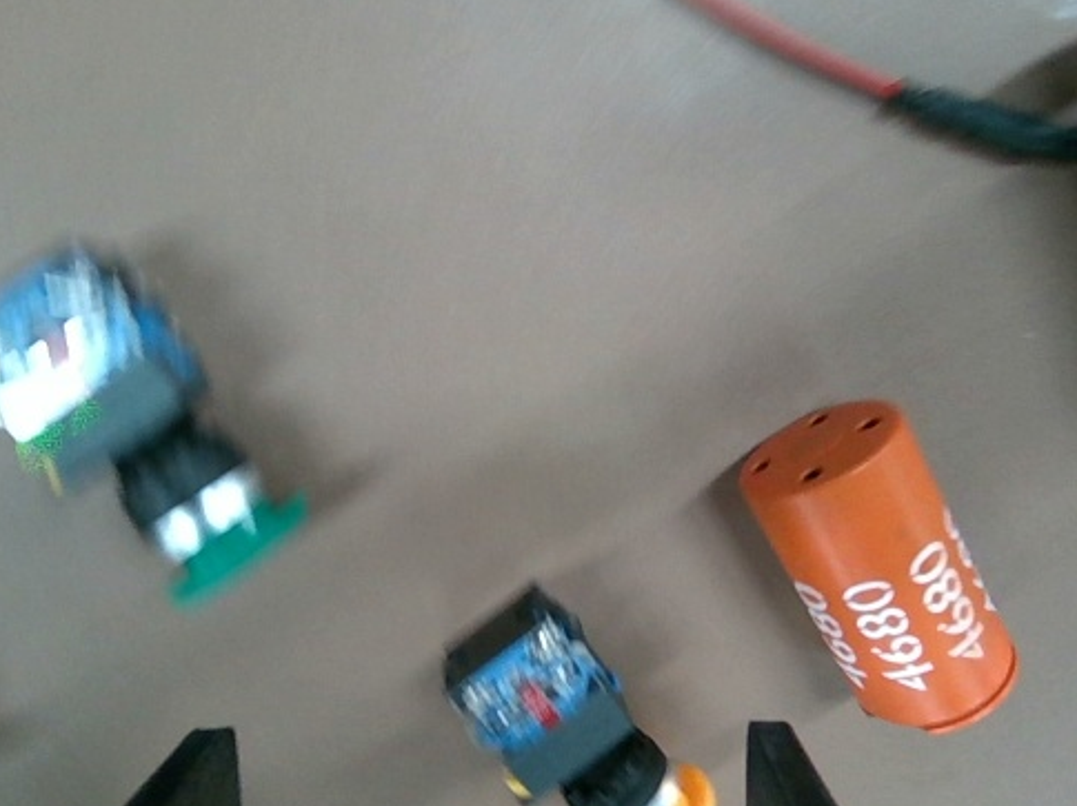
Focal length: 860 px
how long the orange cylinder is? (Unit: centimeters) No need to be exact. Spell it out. nine centimetres
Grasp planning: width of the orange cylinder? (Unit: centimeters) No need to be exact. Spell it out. four centimetres
